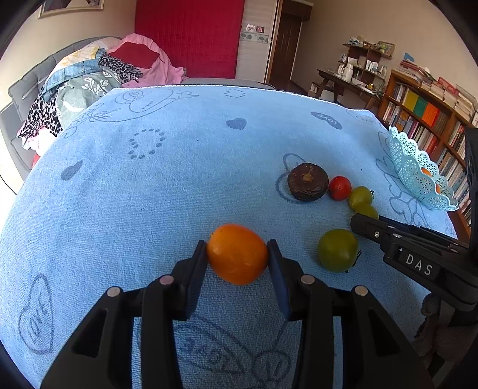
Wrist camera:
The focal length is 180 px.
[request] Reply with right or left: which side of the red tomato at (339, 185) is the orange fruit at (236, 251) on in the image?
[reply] left
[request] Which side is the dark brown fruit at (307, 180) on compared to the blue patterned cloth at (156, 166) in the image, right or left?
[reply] right
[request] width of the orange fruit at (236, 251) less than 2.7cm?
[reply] no
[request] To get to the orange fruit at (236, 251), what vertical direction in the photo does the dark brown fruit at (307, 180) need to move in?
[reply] down
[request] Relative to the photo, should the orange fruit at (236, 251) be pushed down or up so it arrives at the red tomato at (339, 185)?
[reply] up
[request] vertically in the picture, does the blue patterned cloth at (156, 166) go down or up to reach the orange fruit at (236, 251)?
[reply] down
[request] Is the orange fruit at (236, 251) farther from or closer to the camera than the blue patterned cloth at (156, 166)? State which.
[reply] closer
